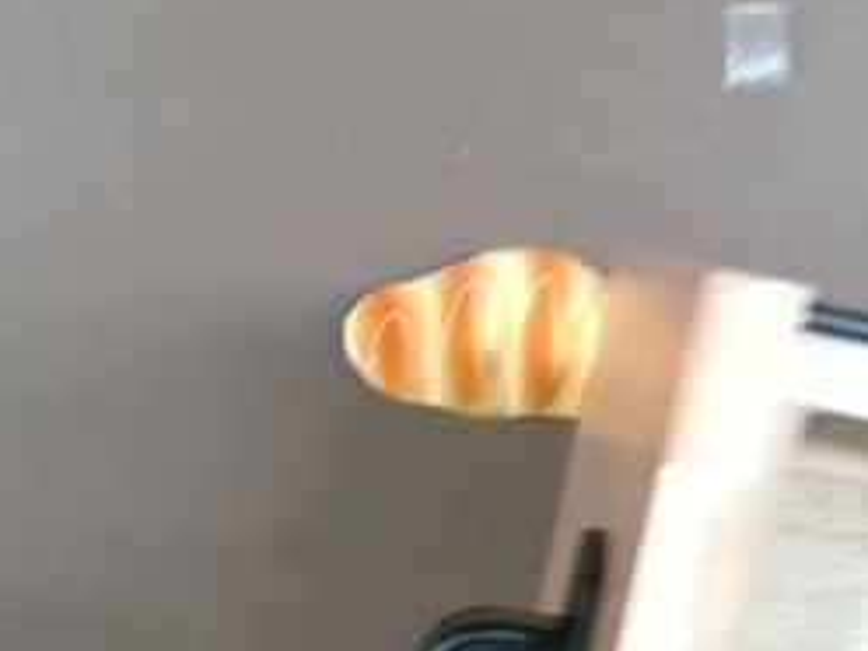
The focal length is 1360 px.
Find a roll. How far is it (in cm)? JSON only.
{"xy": [477, 330], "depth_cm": 49.2}
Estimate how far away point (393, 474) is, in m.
0.54
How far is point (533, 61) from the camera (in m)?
0.51
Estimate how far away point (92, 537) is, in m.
0.54
